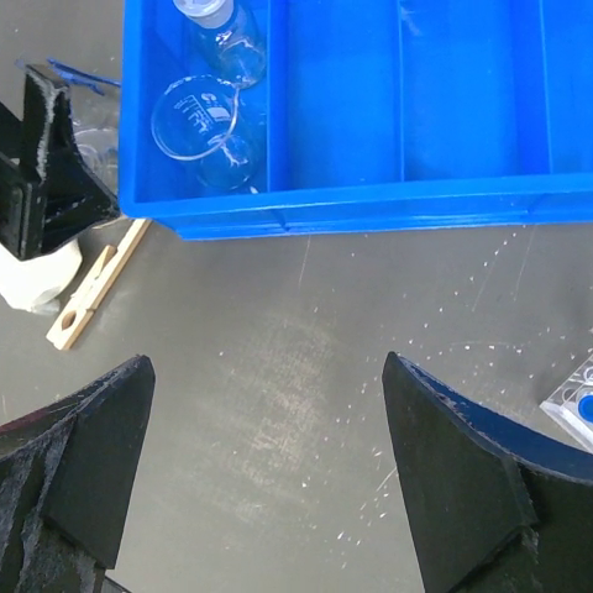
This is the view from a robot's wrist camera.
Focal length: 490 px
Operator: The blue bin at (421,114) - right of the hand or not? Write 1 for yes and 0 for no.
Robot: 1
